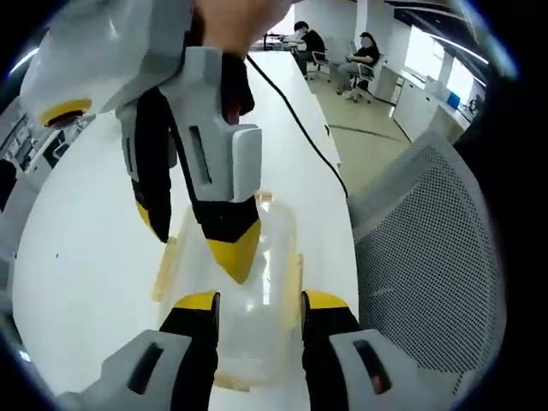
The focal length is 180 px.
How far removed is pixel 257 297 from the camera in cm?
18.7

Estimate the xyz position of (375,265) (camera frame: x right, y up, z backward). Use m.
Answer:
(0.148, -0.081, -0.213)

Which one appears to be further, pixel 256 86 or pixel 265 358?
pixel 256 86

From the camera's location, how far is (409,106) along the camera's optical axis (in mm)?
1819

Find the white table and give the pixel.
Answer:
(86, 257)

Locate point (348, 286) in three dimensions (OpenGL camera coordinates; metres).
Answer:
(0.096, -0.096, -0.192)

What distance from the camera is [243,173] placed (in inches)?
3.07

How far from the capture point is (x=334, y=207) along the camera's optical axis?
256 mm

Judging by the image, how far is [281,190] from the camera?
0.27 metres

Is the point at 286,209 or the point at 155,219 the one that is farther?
the point at 286,209

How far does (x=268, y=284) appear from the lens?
0.640 ft

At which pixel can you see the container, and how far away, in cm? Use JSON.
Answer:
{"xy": [257, 291], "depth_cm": 19.1}

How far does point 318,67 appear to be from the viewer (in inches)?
114.38

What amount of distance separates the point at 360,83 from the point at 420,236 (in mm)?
3409

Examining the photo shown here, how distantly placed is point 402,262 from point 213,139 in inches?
9.29

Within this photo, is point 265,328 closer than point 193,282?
Yes

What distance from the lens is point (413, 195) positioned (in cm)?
17.2

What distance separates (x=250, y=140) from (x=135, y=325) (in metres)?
0.26

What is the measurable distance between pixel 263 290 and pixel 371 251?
0.523ft
